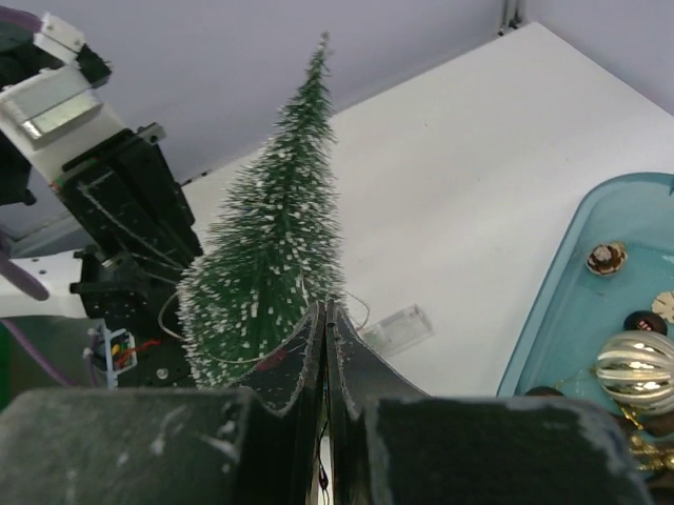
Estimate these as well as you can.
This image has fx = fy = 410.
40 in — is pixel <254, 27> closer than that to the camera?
Yes
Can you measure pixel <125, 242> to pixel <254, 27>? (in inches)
19.0 in
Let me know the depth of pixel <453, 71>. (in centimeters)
71.7 cm
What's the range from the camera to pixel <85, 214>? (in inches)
10.4 in
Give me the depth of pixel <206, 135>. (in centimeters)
74.1 cm
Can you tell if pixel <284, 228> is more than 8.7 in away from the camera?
No
